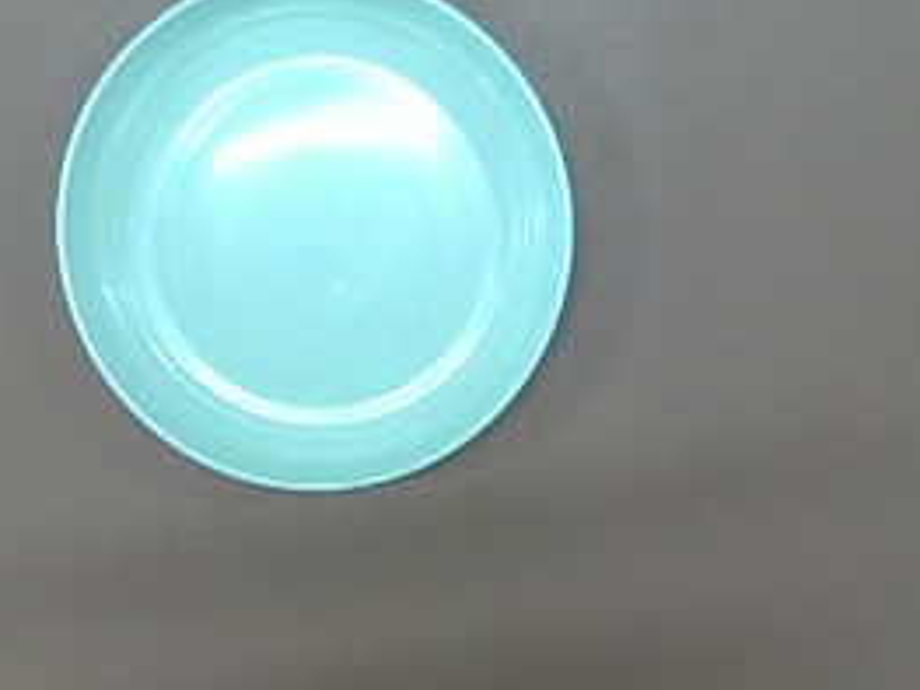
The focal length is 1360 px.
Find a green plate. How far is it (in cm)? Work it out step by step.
Location: (316, 222)
Endpoints: (57, 227), (571, 227)
Apparent size = 571 − 57 = 514 px
True size ≈ 19.8 cm
Depth = focal length × true size / apparent size = 1360 × 19.8 / 514 = 52.4 cm
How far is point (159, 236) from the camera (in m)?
0.537
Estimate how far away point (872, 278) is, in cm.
53.9
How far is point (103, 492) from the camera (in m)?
0.566
